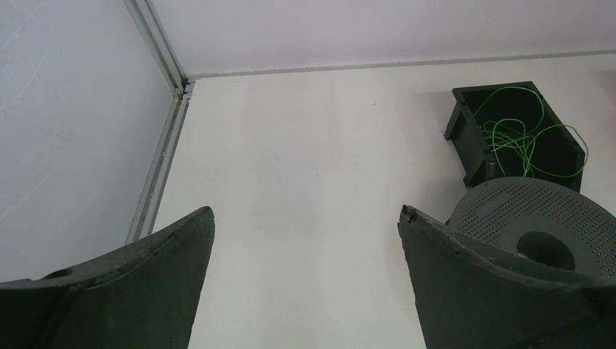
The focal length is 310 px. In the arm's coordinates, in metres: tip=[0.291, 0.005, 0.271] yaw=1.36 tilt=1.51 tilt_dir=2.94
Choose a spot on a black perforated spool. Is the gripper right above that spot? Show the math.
Black perforated spool: pixel (514, 206)
Going straight down, the gripper lands at: (323, 324)
Error right in the image ≈ 0.228 m
Error up in the image ≈ 0.109 m
Image right, in the arm's axes = (cos(yaw), sin(yaw)) = (cos(1.36), sin(1.36)) = (0.209, 0.978)
Image up, in the arm's axes = (-sin(yaw), cos(yaw)) = (-0.978, 0.209)
Move = error right * image right + error up * image up = 0.228 * (0.209, 0.978) + 0.109 * (-0.978, 0.209) = (-0.059, 0.246) m
Goal = tip + move = (0.291, 0.005) + (-0.059, 0.246) = (0.232, 0.251) m
Length of the move = sqrt((-0.059)^2 + 0.246^2) = 0.253 m
Lined up (within 0.02 m)? 0.253 >= 0.02, so no
